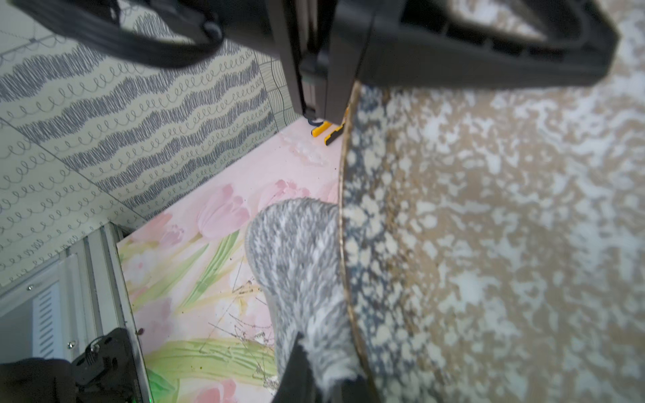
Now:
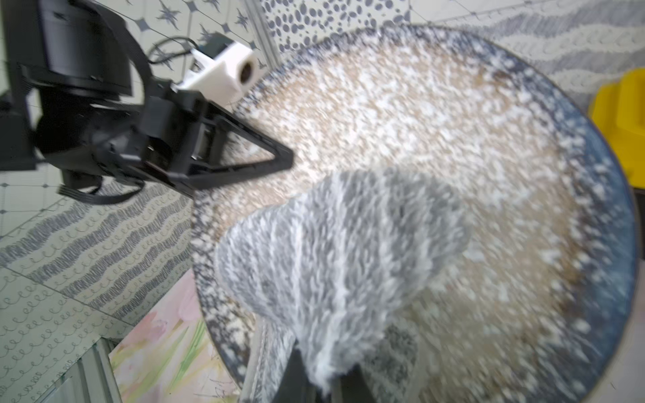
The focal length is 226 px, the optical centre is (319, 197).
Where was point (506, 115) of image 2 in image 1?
out of view
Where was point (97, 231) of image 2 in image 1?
[109, 97]
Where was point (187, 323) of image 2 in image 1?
[207, 240]
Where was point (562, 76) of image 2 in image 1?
out of view
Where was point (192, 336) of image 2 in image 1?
[212, 257]
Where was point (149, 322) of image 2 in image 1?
[163, 224]
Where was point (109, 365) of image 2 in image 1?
[117, 256]
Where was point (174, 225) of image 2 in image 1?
[203, 119]
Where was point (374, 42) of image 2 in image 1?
out of view
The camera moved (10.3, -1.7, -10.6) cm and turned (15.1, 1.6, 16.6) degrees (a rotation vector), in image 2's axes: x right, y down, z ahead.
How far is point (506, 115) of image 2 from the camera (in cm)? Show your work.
Match in image 1: out of view, so can't triangulate
Estimated depth ≈ 14.9 cm
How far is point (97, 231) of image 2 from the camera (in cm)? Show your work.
Match in image 1: (109, 97)
Lens distortion: small
Corrected for the turn = (109, 97) rotated by (-15.1, -1.6, -16.6) degrees = (95, 222)
Parallax in y = 222 − 231 = -9 px, too small to triangulate
Estimated depth ≈ 44.7 cm
